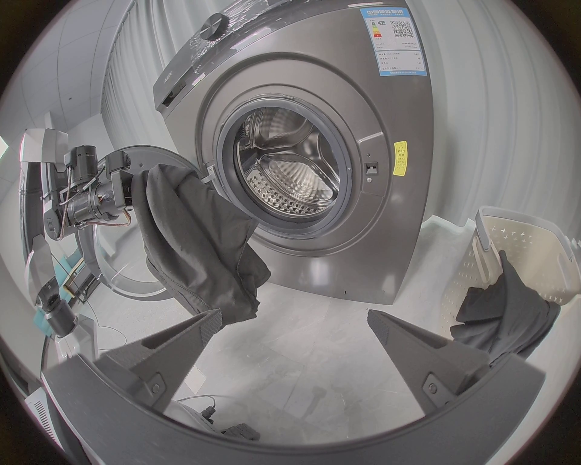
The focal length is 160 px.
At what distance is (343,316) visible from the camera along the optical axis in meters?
0.49

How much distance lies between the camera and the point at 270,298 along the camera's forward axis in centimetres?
62.9

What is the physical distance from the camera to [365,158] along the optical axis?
0.23 metres

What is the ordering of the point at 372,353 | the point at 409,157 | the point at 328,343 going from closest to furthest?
the point at 409,157, the point at 372,353, the point at 328,343

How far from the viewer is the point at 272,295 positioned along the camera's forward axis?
0.64 m

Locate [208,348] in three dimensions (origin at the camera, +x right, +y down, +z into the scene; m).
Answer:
(-0.334, 0.468, 0.497)

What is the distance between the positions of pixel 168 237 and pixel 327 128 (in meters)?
0.28

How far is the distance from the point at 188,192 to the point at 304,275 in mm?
419

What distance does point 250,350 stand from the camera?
0.47m

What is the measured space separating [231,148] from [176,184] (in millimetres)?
211

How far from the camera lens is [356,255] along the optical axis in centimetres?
36.8

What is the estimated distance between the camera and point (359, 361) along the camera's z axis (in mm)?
359

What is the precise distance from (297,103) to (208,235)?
254mm

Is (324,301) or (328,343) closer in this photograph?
(328,343)

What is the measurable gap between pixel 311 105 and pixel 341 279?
43.9 centimetres

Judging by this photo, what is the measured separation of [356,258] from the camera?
0.37 metres

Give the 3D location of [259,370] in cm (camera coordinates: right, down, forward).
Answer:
(-10.4, 45.6, 40.8)

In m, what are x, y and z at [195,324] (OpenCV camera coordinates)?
(-0.052, 0.050, 0.069)

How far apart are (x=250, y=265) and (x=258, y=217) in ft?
0.62

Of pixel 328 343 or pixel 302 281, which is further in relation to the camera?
pixel 302 281

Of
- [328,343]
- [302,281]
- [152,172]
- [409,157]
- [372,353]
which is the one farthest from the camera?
[302,281]

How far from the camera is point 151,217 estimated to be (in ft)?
0.57

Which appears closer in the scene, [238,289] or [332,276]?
[238,289]
